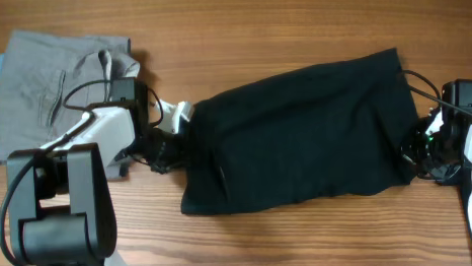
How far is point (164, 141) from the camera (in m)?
0.808
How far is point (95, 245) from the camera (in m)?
0.481
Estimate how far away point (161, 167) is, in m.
0.850
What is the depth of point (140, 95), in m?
0.794
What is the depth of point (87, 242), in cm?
48.0
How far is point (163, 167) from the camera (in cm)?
84.7
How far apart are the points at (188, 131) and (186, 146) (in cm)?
2.9
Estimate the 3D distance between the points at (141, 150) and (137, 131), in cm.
7.8
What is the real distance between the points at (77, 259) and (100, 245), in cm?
3.6
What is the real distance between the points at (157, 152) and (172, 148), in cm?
3.1
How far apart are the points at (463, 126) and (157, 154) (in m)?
0.498
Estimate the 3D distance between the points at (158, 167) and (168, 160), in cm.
4.0
